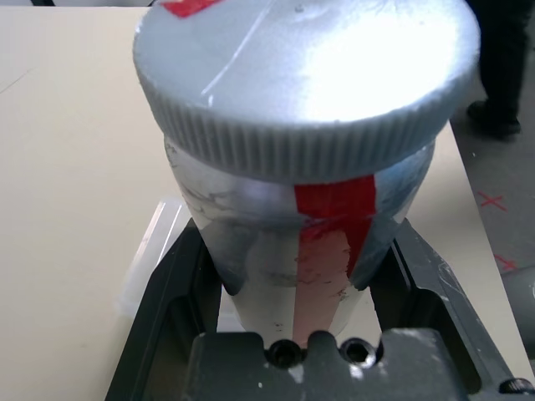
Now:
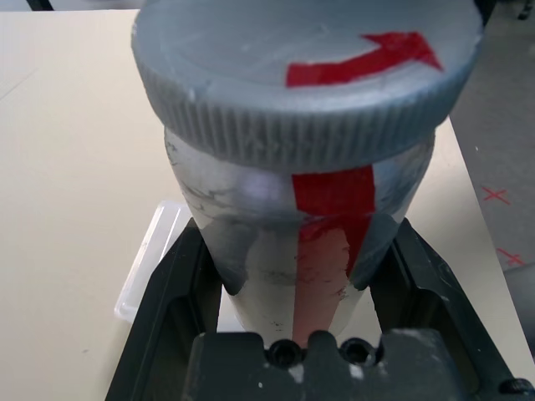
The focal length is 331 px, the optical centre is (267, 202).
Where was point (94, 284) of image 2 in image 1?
[94, 279]
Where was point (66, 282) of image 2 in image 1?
[65, 277]
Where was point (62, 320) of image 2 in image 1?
[60, 314]
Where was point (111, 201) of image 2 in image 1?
[112, 197]
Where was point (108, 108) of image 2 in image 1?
[110, 105]
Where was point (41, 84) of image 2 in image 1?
[43, 80]
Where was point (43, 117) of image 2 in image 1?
[44, 112]
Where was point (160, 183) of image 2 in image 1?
[161, 180]
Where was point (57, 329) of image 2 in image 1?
[55, 323]
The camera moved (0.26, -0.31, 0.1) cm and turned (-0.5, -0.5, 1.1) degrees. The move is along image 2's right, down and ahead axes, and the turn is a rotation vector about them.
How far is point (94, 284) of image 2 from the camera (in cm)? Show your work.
Match in image 1: (94, 279)
Lens distortion: small
Corrected for the turn = (94, 279) rotated by (0.5, 0.5, -1.1) degrees = (99, 279)
Shift in x = 99 − 94 = 5 px, too small to triangulate
Depth by eye ≈ 23.2 cm
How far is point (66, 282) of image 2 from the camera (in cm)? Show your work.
Match in image 1: (65, 277)
Lens distortion: small
Corrected for the turn = (65, 277) rotated by (0.5, 0.5, -1.1) degrees = (71, 277)
Shift in x = 71 − 66 = 5 px, too small to triangulate
Depth by eye ≈ 23.2 cm
